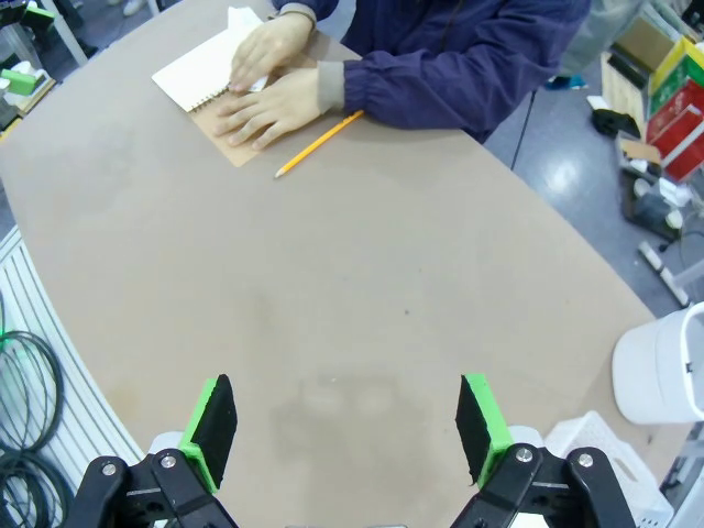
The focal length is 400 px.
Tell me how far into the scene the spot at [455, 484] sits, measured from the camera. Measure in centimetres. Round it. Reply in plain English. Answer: Along the camera's viewing axis, the spot at [455, 484] is 39 cm out.
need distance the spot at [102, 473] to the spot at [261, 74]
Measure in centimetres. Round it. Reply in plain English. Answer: The estimated distance from the spot at [261, 74] to the spot at [102, 473] is 55 cm.
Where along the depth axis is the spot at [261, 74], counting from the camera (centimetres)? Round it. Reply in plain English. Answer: The spot at [261, 74] sits 51 cm from the camera.
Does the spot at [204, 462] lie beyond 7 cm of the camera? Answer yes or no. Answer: Yes.
